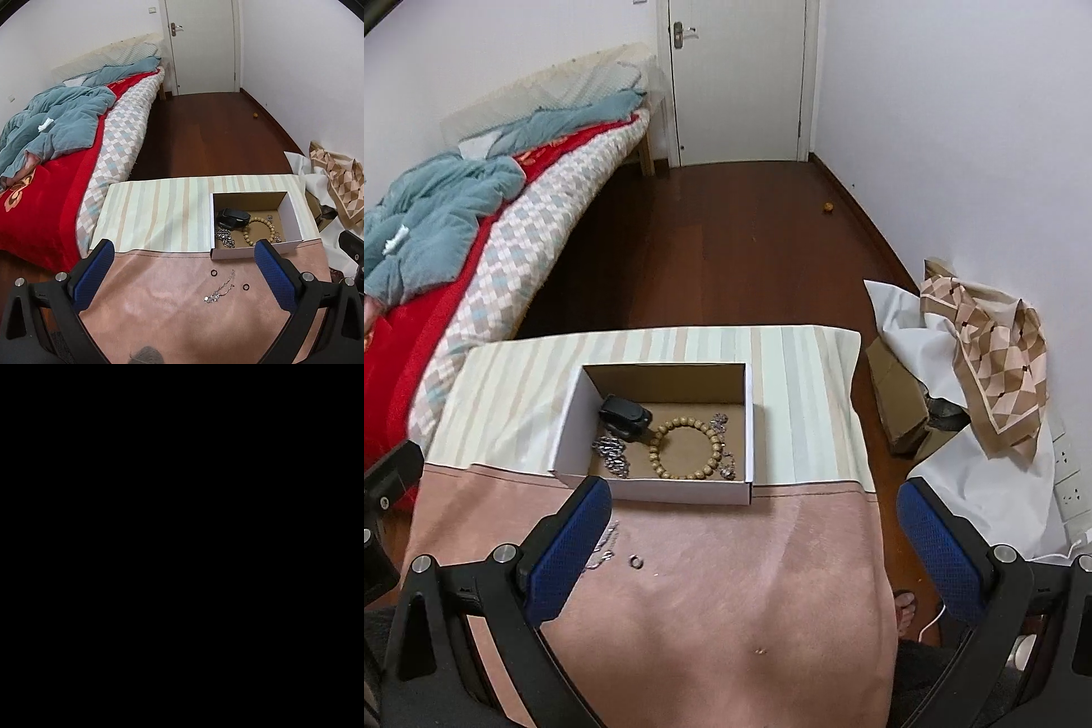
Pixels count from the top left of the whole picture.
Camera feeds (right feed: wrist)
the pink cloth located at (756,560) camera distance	28 cm
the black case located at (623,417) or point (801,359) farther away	Point (801,359)
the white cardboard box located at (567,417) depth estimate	31 cm
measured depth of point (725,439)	36 cm
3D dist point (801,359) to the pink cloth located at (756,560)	24 cm
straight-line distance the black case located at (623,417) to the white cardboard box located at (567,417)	6 cm
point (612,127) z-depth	126 cm
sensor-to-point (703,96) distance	166 cm
